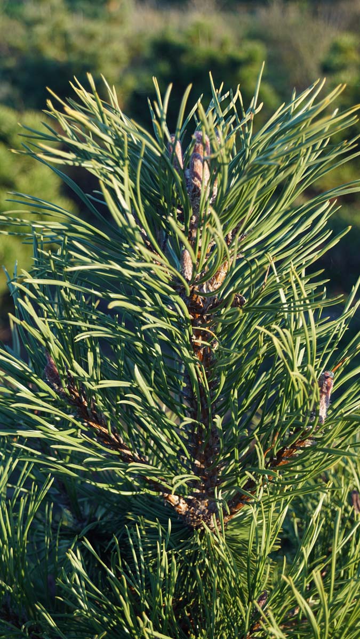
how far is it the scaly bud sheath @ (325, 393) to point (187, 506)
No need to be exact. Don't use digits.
Nine centimetres.

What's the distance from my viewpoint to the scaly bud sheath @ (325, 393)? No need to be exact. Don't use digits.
Thirty-one centimetres.

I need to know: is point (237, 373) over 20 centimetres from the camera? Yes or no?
Yes.

